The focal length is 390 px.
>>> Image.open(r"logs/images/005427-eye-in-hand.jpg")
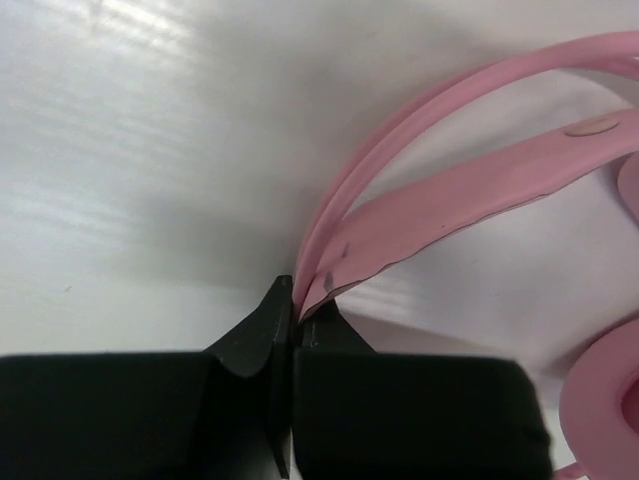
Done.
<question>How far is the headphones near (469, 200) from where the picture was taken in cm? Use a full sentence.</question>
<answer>Seen from the camera, the headphones near (469, 200) lie at a depth of 9 centimetres.</answer>
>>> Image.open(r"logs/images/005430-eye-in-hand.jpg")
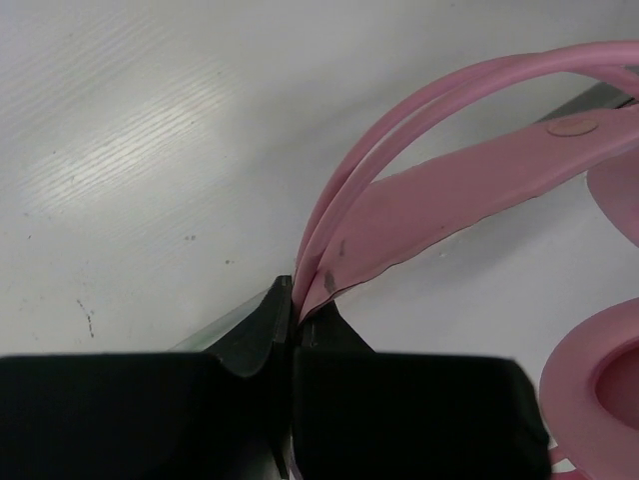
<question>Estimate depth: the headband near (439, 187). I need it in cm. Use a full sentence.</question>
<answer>Looking through the camera, the headband near (439, 187) is about 11 centimetres away.</answer>
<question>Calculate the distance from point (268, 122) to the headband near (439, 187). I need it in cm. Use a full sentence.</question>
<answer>A string stretched from point (268, 122) to the headband near (439, 187) would measure 26 centimetres.</answer>
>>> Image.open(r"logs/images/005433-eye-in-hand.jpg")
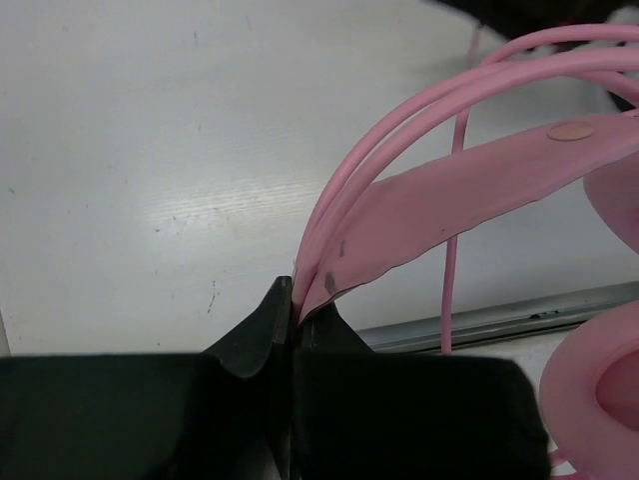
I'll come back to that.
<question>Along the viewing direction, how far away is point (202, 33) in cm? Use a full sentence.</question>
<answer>The distance from the camera to point (202, 33) is 45 centimetres.</answer>
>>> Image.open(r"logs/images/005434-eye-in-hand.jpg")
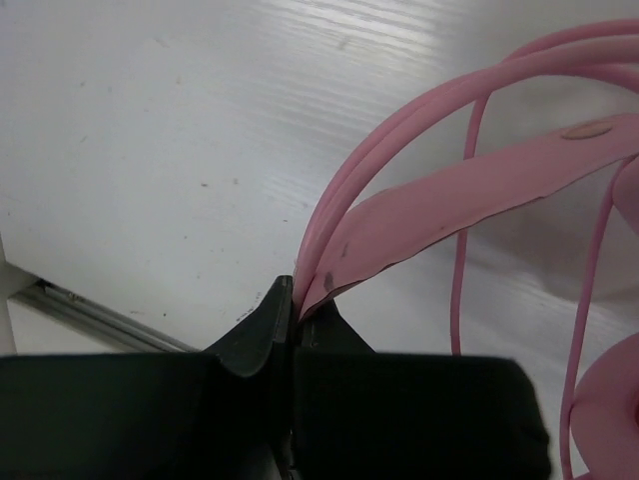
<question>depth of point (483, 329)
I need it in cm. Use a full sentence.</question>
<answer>Point (483, 329) is at a depth of 26 centimetres.</answer>
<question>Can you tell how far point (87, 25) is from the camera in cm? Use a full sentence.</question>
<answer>As far as I can tell, point (87, 25) is 25 centimetres from the camera.</answer>
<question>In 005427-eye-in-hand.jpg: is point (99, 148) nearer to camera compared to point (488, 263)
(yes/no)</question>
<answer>Yes</answer>
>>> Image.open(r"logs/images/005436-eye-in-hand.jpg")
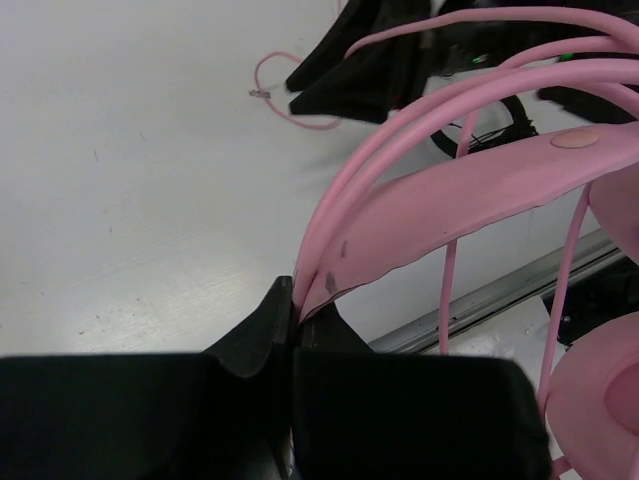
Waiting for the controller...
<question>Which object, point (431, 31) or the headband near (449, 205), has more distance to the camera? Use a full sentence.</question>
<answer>Comparing the headband near (449, 205) and point (431, 31), the more distant object is point (431, 31).</answer>
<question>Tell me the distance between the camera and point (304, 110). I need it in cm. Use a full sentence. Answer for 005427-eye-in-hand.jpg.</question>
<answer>Point (304, 110) appears at a camera distance of 12 centimetres.</answer>
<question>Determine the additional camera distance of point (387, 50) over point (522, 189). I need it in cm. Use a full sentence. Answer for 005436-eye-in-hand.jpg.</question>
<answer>The depth gap between point (522, 189) and the farther point (387, 50) is 15 centimetres.</answer>
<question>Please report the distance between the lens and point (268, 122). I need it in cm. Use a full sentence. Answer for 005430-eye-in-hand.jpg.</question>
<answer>The estimated depth of point (268, 122) from the camera is 34 centimetres.</answer>
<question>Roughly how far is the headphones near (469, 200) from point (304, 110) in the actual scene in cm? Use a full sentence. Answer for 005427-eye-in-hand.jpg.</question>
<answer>From the headphones near (469, 200) to point (304, 110) it is 6 centimetres.</answer>
